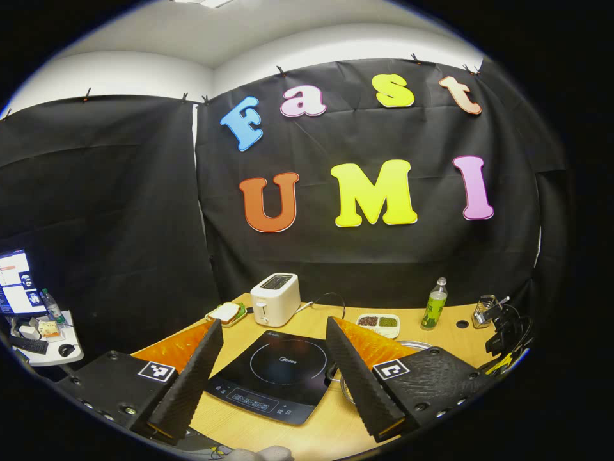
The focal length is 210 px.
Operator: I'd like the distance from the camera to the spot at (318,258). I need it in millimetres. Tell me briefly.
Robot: It's roughly 870mm from the lens.
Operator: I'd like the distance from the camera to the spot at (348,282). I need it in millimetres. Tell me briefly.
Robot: It's roughly 837mm from the lens.
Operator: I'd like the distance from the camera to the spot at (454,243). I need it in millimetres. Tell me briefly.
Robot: It's roughly 689mm from the lens.
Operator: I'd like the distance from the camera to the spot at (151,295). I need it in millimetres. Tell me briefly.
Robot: It's roughly 717mm from the lens.
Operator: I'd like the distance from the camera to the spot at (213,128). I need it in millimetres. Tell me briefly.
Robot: It's roughly 951mm from the lens.
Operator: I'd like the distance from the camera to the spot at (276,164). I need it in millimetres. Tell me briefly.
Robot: It's roughly 877mm from the lens.
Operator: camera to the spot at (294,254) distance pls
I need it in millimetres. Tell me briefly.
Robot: Looks like 900mm.
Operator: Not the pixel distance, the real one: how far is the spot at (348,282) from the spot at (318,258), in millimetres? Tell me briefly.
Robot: Close to 177mm.
